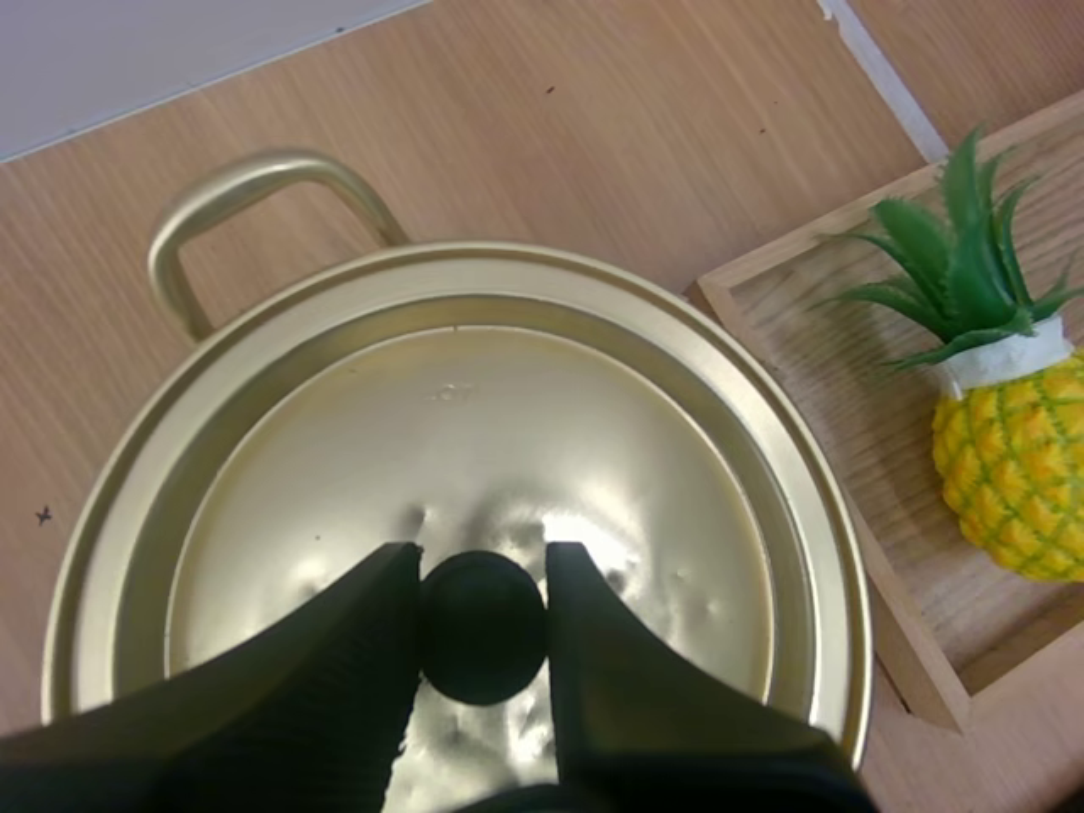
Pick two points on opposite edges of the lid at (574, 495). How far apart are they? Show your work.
Actual size ~ 16.1 cm
Edge pixels: (106, 471), (844, 510)
Size in the image = sqrt((844 - 106)**2 + (510 - 471)**2) = 739 px
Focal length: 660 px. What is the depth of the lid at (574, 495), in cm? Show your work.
Distance = focal length * actual size / size in the image = 660 * 16.1 / 739 = 14.4 cm
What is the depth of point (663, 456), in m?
0.153
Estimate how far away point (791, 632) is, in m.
0.147
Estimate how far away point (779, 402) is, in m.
0.155
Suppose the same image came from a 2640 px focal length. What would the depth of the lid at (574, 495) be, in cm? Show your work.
Distance = focal length * actual size / size in the image = 2640 * 16.1 / 739 = 57.5 cm
